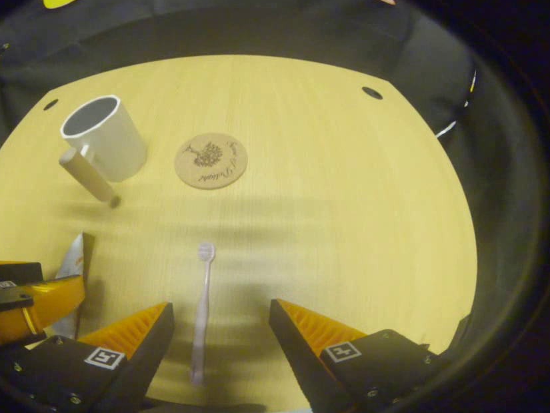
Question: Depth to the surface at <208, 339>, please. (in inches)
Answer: 6.3

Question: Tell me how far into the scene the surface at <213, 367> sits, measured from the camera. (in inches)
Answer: 5.7

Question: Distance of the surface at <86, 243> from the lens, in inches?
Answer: 6.8

